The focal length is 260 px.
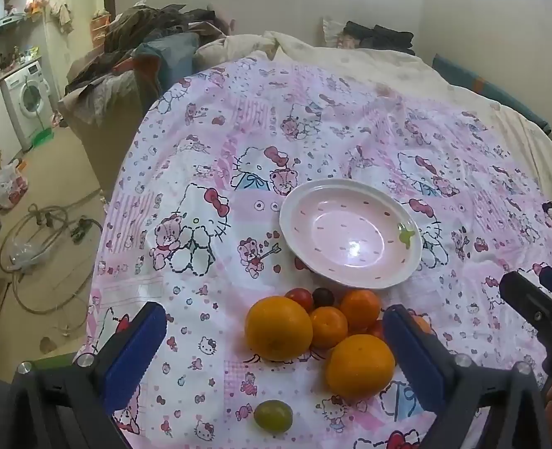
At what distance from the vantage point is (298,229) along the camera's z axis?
33.4cm

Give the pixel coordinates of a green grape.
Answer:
[273,417]

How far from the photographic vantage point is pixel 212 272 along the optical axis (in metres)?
0.266

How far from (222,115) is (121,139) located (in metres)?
0.424

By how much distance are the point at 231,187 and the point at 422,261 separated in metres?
0.294

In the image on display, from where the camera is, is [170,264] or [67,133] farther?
[67,133]

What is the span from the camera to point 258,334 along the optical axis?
0.203 meters

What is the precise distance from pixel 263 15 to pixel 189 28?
72.9 centimetres

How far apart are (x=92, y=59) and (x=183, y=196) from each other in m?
0.856

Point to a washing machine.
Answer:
(29, 98)

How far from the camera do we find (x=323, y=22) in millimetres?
1227

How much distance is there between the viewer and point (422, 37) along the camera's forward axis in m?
1.143

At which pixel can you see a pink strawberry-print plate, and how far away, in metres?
(305, 202), 0.366 metres

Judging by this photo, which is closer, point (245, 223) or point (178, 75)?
point (245, 223)

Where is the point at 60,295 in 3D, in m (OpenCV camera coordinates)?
(-0.830, 0.267, 0.698)

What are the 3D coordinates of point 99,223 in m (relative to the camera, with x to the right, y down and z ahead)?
(-0.774, -0.009, 0.931)

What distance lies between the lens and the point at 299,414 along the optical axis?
17.8 centimetres

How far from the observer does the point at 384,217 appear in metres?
0.366

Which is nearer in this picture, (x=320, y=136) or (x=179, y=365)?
(x=179, y=365)

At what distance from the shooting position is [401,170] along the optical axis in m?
0.455
